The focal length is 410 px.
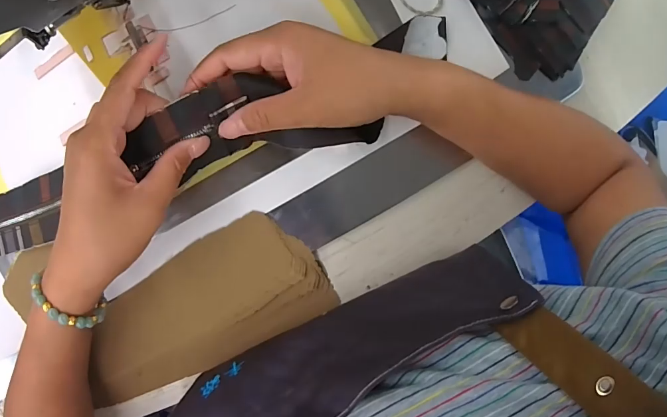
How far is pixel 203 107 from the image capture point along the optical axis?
0.242 metres

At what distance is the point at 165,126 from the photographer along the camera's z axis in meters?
0.238

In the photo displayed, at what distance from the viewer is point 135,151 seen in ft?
0.779

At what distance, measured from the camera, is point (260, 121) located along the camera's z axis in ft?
0.792

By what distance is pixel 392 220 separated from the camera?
1.105 ft

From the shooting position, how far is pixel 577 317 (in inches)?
8.26

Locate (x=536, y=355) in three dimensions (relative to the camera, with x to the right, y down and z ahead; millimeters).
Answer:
(114, 82, 197)

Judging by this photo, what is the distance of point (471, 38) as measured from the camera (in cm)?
32.2

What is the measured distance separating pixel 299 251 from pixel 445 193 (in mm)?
134

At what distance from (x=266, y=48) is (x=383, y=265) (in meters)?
0.194

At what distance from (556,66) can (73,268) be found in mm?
422

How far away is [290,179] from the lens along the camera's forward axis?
311 millimetres

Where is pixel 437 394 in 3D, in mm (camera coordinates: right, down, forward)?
(56, 98, 196)

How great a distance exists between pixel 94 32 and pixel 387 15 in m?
0.235

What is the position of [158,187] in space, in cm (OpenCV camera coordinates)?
(-10.3, -1.2, 22.7)

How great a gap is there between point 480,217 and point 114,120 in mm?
297

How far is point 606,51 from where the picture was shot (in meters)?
0.359
